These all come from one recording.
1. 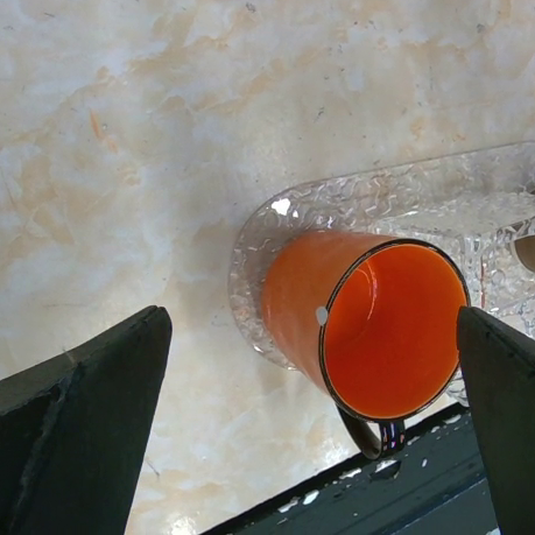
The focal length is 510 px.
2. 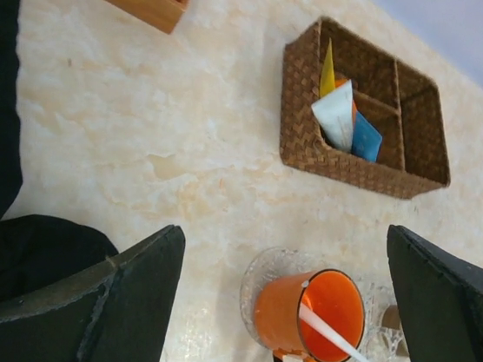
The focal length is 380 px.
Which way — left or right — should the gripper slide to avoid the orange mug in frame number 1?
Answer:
left
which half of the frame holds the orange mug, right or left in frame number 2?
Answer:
right
